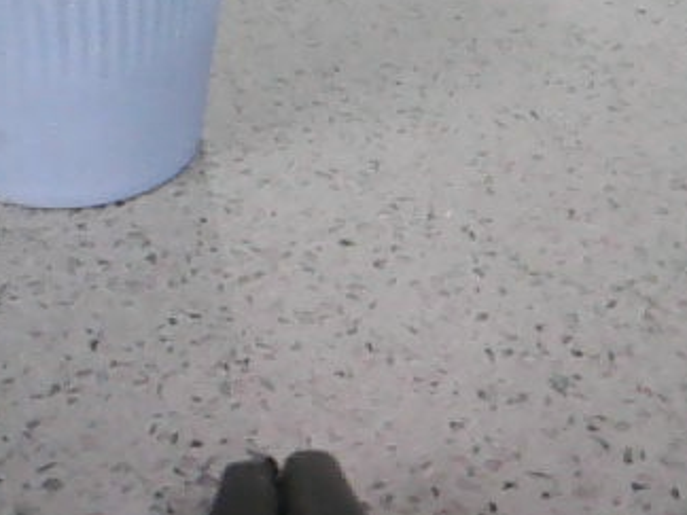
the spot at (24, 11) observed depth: 17 cm
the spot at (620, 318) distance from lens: 19 cm
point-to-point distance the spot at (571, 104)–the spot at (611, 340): 8 cm
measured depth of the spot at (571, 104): 25 cm
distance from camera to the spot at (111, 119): 19 cm
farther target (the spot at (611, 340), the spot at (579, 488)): The spot at (611, 340)
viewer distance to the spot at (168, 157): 21 cm
